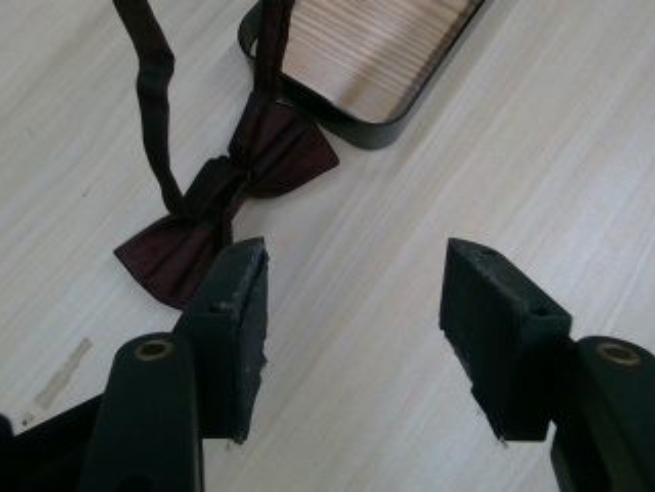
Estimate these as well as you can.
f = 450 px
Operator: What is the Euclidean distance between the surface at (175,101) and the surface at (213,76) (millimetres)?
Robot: 26
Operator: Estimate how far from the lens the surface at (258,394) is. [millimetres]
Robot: 216
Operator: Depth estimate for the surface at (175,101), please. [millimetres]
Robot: 251
